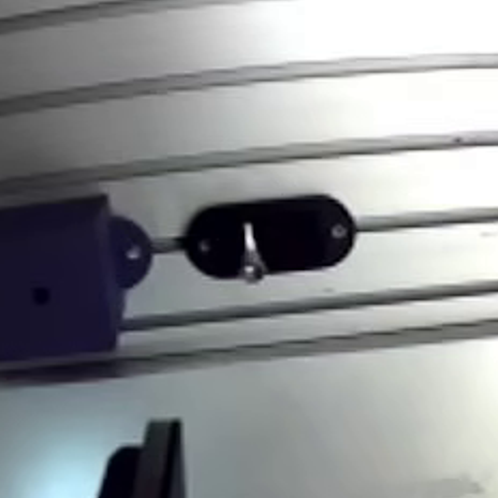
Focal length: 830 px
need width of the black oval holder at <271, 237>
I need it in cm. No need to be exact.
4 centimeters
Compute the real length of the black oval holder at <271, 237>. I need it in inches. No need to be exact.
4 inches
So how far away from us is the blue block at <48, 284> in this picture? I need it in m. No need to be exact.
0.45 meters
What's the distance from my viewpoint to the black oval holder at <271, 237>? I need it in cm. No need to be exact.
50 centimeters
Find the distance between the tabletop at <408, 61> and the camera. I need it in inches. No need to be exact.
19 inches
